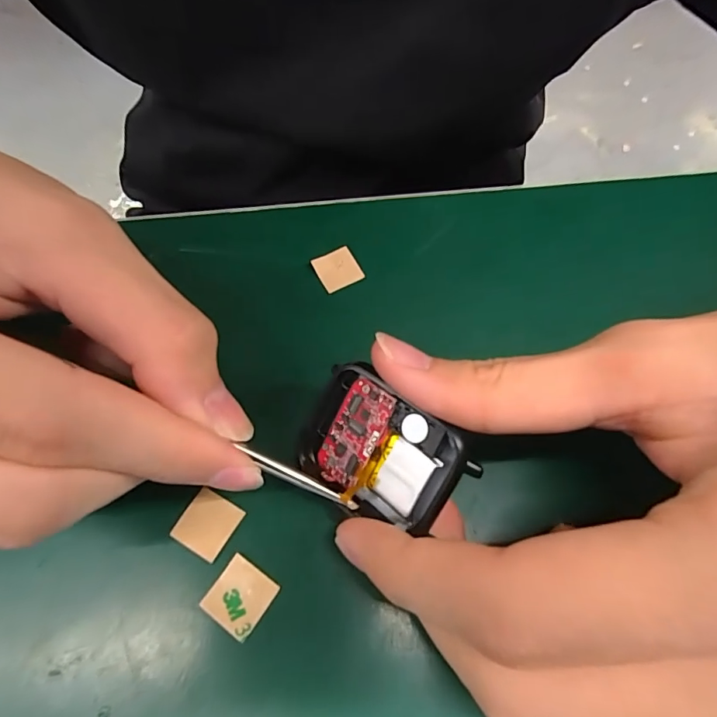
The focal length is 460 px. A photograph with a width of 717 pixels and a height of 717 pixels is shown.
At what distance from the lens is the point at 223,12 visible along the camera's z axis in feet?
0.856

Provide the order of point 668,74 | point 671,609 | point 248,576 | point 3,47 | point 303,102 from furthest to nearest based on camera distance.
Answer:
1. point 668,74
2. point 3,47
3. point 303,102
4. point 248,576
5. point 671,609

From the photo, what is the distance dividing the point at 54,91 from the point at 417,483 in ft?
2.236

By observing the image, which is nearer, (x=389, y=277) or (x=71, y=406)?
(x=71, y=406)

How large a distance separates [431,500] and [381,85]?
0.831 feet

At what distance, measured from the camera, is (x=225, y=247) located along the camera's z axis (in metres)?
0.163

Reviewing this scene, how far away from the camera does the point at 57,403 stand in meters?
0.088

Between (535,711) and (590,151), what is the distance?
148.3cm

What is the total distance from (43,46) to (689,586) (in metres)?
0.747

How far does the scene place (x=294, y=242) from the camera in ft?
0.565

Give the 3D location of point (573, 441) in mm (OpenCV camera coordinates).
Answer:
(67, 26, 143)

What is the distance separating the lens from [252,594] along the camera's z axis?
124mm

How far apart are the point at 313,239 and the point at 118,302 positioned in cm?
8.5

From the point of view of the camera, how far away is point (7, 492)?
0.089 meters

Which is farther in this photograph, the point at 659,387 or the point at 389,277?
the point at 389,277

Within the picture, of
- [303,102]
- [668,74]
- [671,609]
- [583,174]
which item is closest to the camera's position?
[671,609]

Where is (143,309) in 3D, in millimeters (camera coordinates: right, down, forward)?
(-50, -12, 106)

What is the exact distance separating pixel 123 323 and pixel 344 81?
24.0 centimetres

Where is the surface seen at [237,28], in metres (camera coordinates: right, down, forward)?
(-0.072, -0.196, 0.267)

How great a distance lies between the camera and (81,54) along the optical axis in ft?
1.848

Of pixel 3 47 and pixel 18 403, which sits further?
pixel 3 47

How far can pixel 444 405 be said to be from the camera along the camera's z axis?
10.6 cm

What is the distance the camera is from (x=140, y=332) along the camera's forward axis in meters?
0.106
